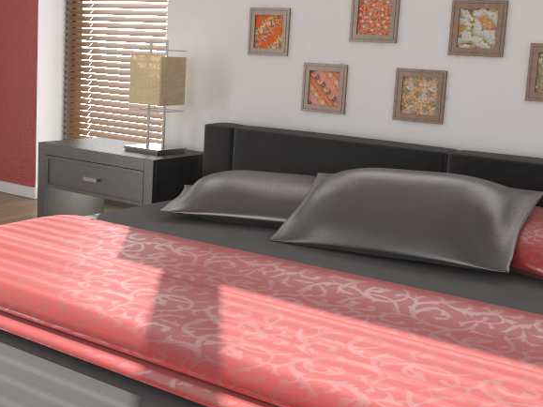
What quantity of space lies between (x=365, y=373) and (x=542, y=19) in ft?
6.33

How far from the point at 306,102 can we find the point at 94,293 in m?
1.89

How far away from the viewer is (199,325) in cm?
162

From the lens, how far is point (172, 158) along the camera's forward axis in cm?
350

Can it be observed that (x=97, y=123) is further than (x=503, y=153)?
Yes

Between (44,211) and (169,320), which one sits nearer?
(169,320)

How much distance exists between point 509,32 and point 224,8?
125cm

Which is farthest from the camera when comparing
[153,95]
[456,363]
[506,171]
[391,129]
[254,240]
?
[153,95]

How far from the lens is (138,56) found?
3558mm

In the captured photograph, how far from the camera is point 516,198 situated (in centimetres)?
252

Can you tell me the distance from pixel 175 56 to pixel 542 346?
8.25ft

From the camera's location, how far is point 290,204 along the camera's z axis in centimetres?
276

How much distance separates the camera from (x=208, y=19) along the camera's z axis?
12.1 ft

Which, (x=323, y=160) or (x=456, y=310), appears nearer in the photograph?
(x=456, y=310)

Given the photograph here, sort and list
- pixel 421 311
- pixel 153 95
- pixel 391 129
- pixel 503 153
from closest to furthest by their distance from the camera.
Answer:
pixel 421 311 → pixel 503 153 → pixel 391 129 → pixel 153 95

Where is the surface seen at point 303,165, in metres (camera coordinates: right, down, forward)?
(0.12, -0.15, 3.31)

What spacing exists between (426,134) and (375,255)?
931mm

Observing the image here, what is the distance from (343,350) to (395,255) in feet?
2.94

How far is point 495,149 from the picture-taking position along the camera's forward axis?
3.09 meters

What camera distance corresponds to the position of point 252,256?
222 centimetres

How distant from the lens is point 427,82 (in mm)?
3194

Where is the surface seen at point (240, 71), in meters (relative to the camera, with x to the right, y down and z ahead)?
(-0.14, -0.58, 3.64)

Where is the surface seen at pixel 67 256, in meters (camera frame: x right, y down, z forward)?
(-0.51, 0.13, 2.05)
